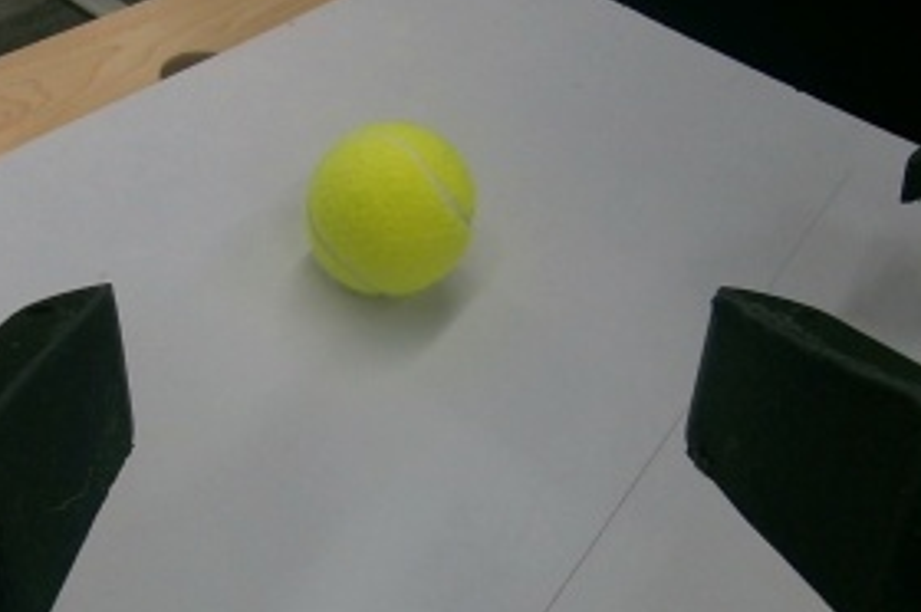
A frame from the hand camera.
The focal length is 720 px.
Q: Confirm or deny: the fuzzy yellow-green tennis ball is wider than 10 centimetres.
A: No.
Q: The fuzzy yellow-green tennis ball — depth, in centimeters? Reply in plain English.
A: The fuzzy yellow-green tennis ball appears at a camera distance of 25.2 centimetres.
